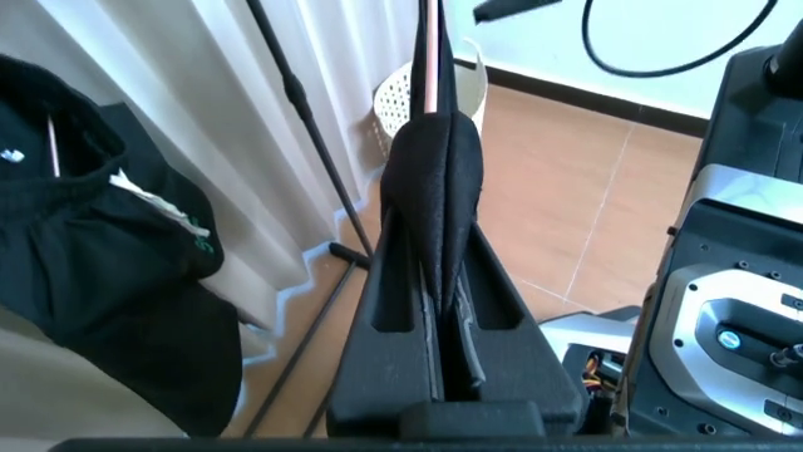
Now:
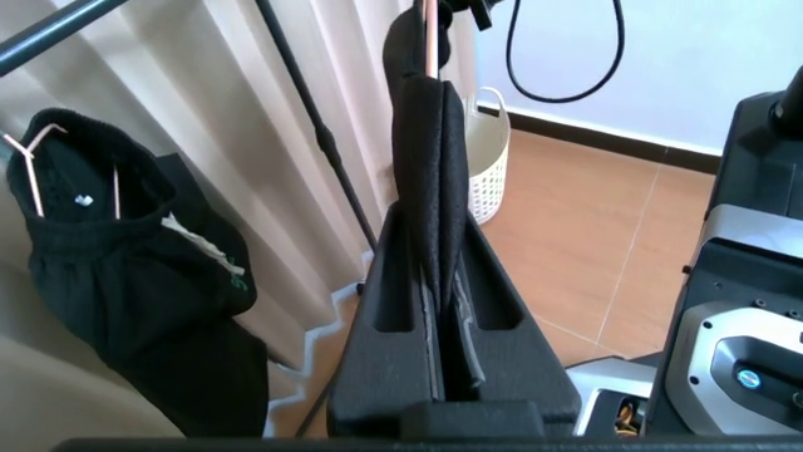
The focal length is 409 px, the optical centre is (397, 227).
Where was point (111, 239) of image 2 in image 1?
[49, 200]
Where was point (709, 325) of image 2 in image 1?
[694, 288]
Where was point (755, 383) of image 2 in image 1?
[736, 344]
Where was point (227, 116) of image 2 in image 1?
[182, 60]
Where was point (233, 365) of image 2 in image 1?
[201, 333]
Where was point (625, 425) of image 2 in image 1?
[590, 375]
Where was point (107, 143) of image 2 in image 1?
[36, 88]
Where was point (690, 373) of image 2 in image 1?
[675, 336]
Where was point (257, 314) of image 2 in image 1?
[225, 276]
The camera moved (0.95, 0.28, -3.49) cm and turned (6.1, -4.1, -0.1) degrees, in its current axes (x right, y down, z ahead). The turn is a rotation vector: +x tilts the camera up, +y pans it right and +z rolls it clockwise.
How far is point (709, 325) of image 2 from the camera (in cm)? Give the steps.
In image 1: (694, 288)
Lens distortion: small
With the camera's turn undone = (694, 288) rotated by (-6.1, 4.1, 0.1) degrees = (749, 339)
Parallax in x = 749 - 709 = 40 px
Pixels from centre = 749 - 397 = 352 px
Depth = (focal length · move right - pixels from centre · move ahead) / parallax = (409 · 0.95 - 352 · (-3.49)) / 40 = (388.55 - (-1228.48)) / 40 = 1617.03 / 40 = 40.4 cm
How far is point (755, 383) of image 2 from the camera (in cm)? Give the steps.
In image 1: (736, 344)
Lens distortion: small
With the camera's turn undone = (736, 344) rotated by (-6.1, 4.1, 0.1) degrees = (803, 403)
Parallax in x = 803 - 755 = 48 px
Pixels from centre = 803 - 397 = 406 px
Depth = (focal length · move right - pixels from centre · move ahead) / parallax = (409 · 0.95 - 406 · (-3.49)) / 48 = (388.55 - (-1416.94)) / 48 = 1805.49 / 48 = 37.6 cm
